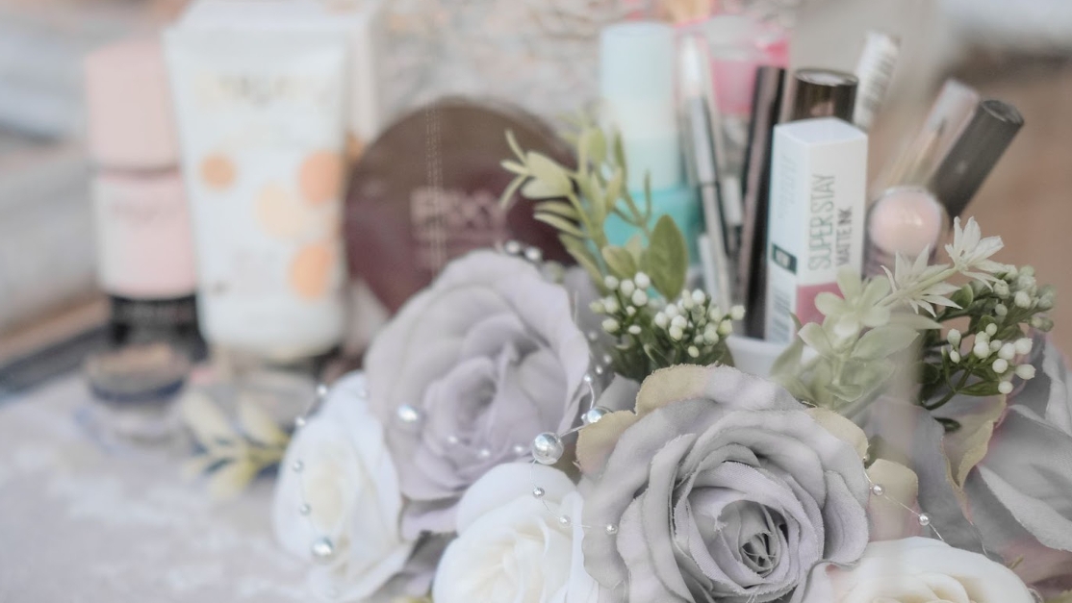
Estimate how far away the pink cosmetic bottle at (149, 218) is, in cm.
54.1
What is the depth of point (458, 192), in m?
0.468
